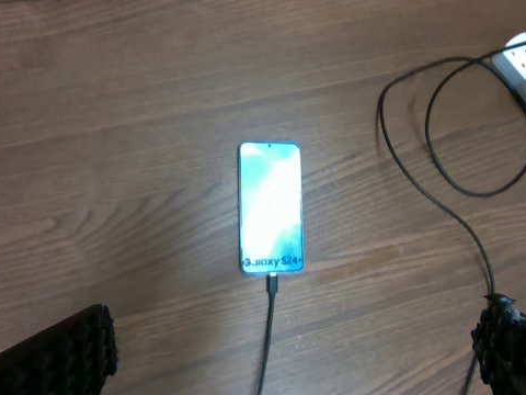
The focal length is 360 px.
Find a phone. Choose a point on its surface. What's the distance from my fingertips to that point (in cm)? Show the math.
Where the fingertips would meet: pixel (282, 324), depth: about 9.5 cm
Phone: pixel (271, 229), depth: about 42.6 cm
Forward = object depth - fingertip depth = 42.6 - 9.5 = 33.1 cm
Right of the fingertips: about -1.7 cm
Down from the fingertips: about 0.4 cm
Straight-line distance = sqrt(forward^2 + right^2 + down^2) = sqrt(33.1^2 + (-1.7)^2 + 0.4^2) = 33.1 cm
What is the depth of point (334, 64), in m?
0.479
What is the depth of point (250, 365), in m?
0.412
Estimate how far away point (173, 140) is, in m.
0.425
